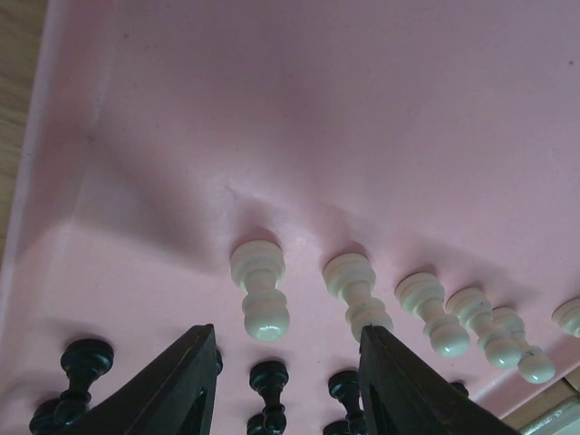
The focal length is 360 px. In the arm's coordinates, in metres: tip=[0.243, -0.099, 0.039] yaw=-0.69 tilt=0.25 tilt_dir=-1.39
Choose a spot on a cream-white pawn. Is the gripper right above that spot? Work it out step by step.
Cream-white pawn: pixel (536, 369)
Where the gripper would land: (274, 283)
Gap right in the picture ≈ 0.092 m
Gap up in the picture ≈ -0.036 m
Picture right, in the arm's axes = (cos(yaw), sin(yaw)) = (cos(-0.69), sin(-0.69)) = (0.771, -0.637)
Picture up, in the arm's axes = (-sin(yaw), cos(yaw)) = (0.637, 0.771)
Move = gap right · picture right + gap up · picture up = 0.092 · (0.771, -0.637) + (-0.036) · (0.637, 0.771) = (0.048, -0.086) m
Target = tip + move = (0.243, -0.099) + (0.048, -0.086) = (0.291, -0.185) m
Length of the move = √(0.048² + (-0.086)²) = 0.098 m
Lined up (within 0.02 m)? 0.098 ≥ 0.02, so no
